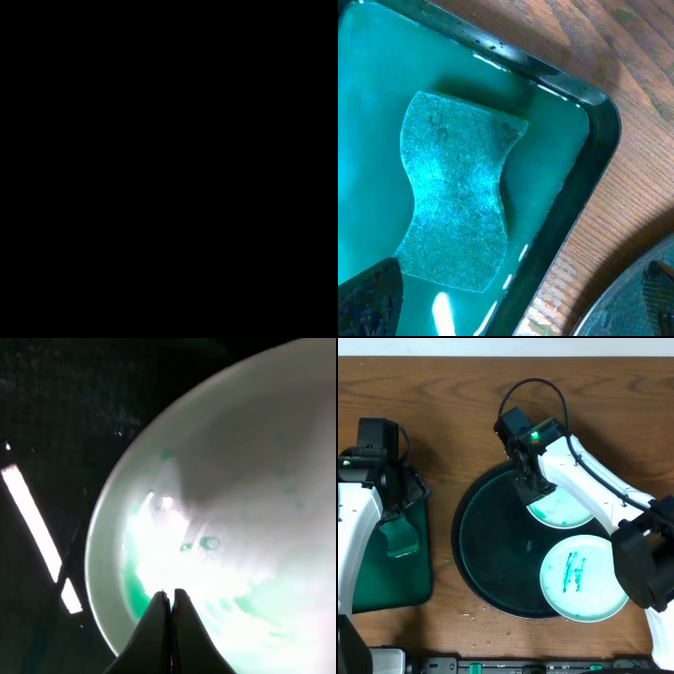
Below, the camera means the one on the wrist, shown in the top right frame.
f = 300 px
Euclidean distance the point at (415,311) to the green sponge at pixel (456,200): 10.0 centimetres
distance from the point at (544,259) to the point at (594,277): 5.5 centimetres
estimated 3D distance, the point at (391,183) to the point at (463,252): 6.8 centimetres
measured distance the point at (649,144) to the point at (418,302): 19.9 centimetres
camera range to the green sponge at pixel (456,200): 18.5 centimetres
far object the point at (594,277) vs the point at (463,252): The point at (594,277)
